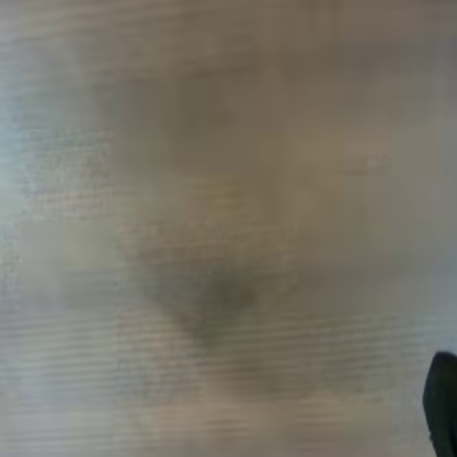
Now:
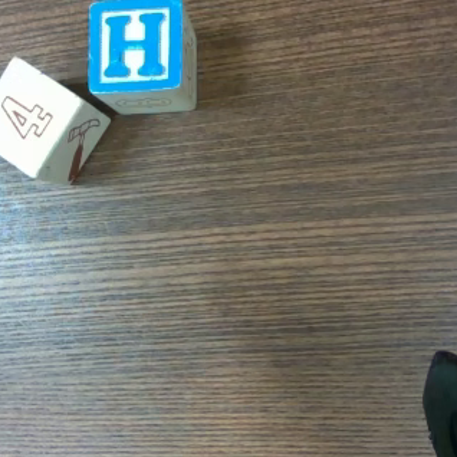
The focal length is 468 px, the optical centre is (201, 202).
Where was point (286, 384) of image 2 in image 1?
[185, 152]
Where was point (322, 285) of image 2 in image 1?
[225, 21]
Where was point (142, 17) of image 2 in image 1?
out of view
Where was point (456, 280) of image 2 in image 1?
[394, 4]
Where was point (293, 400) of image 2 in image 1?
[195, 171]
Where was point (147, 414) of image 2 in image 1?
[19, 204]
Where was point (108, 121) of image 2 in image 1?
out of view
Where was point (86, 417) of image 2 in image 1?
out of view
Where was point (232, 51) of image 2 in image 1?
out of view
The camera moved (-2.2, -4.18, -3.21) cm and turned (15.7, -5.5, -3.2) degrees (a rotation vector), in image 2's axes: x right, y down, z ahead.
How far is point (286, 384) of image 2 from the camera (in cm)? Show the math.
In image 1: (185, 152)
Lens distortion: small
Without the rotation = (185, 152) rotated by (-15.7, 5.5, 3.2) degrees = (229, 282)
Shift in y = 282 - 384 = -102 px
Pixels from centre = 282 - 202 = 80 px
Depth = (focal length × move down - pixels from centre × move ahead) / shift = (468 × (-4.18) - 80 × (-3.21)) / (-102) = (-1956.24 - (-256.8)) / (-102) = -1699.44 / (-102) = 16.7 cm
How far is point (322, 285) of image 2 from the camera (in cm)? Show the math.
In image 1: (225, 21)
Lens distortion: small
Without the rotation = (225, 21) rotated by (-15.7, 5.5, 3.2) degrees = (274, 159)
Shift in y = 159 - 285 = -126 px
Pixels from centre = 159 - 202 = -43 px
Depth = (focal length × move down - pixels from centre × move ahead) / shift = (468 × (-4.18) - (-43) × (-3.21)) / (-126) = (-1956.24 - 138.03) / (-126) = -2094.27 / (-126) = 16.6 cm
